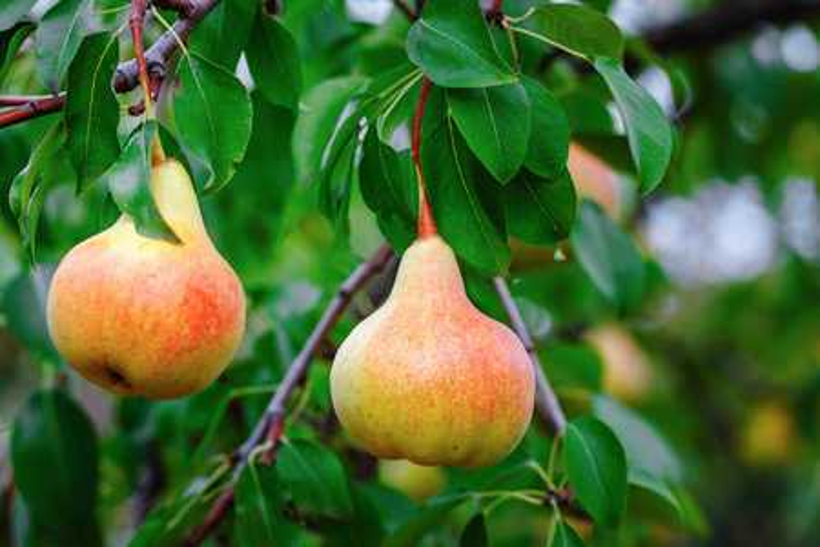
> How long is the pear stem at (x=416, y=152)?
6.3 centimetres.
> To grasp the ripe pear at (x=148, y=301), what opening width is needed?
I'd estimate 7.8 centimetres.
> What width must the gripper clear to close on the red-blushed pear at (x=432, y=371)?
Roughly 7.1 centimetres.
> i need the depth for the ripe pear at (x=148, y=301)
It's about 45.2 centimetres away.
